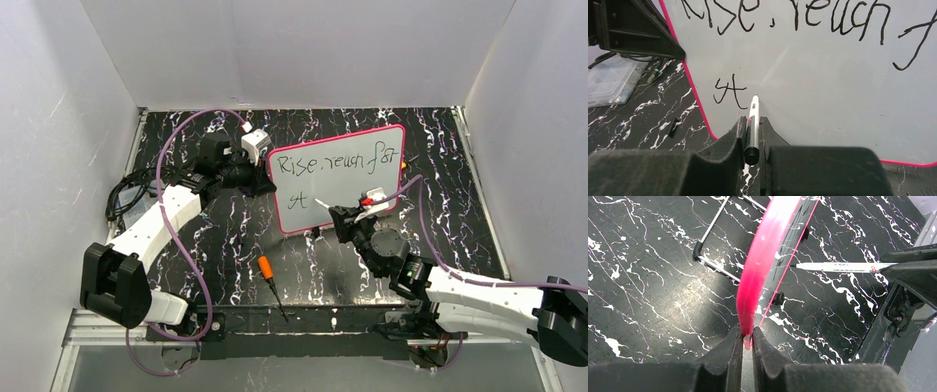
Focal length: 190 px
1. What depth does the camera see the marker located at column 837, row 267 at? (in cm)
20.7 cm
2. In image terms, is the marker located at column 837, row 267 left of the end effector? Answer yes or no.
No
